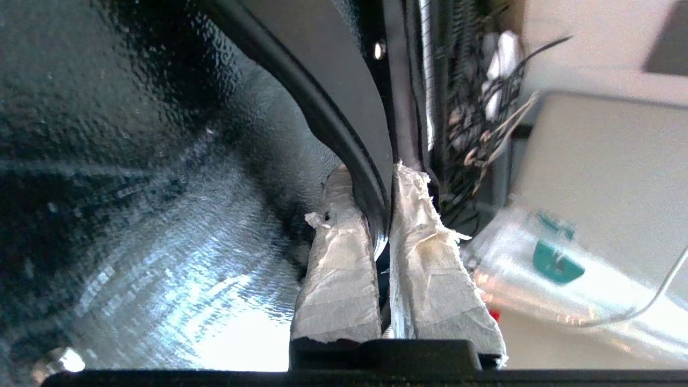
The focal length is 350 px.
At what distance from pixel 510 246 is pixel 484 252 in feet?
0.135

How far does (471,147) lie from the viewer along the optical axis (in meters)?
0.647

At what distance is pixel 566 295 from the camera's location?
0.506 m

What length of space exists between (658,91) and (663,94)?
1.1 centimetres

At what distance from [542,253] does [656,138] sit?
1.292 feet

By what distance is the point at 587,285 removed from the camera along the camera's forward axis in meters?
0.499

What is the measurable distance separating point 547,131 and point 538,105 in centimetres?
7.8

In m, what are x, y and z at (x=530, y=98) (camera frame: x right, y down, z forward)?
(0.423, -0.222, 0.794)

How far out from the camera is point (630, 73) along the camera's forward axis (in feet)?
2.213

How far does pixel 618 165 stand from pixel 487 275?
0.386m

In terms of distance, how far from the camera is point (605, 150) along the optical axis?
699 millimetres

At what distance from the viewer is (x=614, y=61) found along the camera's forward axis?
0.670 m

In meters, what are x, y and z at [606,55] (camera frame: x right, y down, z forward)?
(0.507, -0.271, 0.671)

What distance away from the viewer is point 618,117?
0.717 meters

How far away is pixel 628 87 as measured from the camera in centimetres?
70.1

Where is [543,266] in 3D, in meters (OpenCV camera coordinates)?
(0.297, 0.109, 0.519)

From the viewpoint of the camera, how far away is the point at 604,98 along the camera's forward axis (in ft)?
2.429
